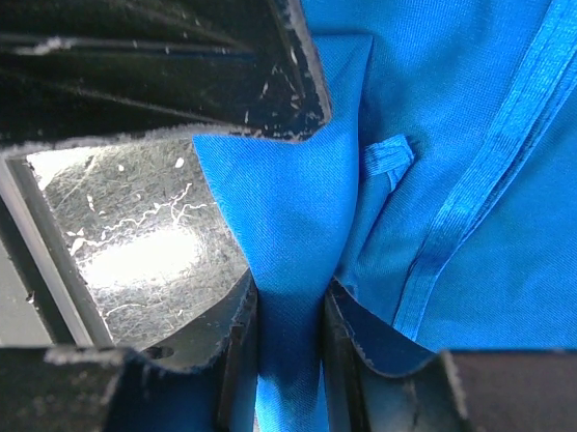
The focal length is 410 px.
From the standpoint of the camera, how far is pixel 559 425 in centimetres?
2.9

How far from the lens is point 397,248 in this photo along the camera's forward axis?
0.132 meters

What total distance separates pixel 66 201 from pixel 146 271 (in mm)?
51

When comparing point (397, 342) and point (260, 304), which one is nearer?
point (397, 342)

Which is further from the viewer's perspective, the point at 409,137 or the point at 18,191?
the point at 18,191

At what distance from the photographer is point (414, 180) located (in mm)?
124

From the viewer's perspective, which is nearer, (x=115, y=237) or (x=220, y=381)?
(x=220, y=381)

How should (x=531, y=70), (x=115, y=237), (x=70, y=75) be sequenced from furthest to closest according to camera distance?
1. (x=115, y=237)
2. (x=531, y=70)
3. (x=70, y=75)

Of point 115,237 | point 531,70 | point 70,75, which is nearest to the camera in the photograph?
point 70,75

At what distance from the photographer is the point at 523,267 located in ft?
0.409

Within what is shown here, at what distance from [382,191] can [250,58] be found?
0.226 feet

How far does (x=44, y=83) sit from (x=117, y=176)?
115mm

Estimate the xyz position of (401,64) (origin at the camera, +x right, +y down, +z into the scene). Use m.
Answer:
(0.032, -0.043, 0.116)

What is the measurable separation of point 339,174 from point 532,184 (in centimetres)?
5.7

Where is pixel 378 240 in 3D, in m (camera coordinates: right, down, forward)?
(0.030, 0.008, 0.133)

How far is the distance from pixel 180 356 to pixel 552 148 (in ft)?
0.365

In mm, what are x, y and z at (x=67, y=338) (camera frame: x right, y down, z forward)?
(-122, 68, 223)

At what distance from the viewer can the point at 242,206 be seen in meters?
0.116

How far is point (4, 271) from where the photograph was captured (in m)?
0.221

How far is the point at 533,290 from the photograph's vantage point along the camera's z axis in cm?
12.6

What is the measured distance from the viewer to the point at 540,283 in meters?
0.124

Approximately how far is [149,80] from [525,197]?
4.22 inches

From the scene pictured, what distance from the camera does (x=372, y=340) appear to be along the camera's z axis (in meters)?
0.081
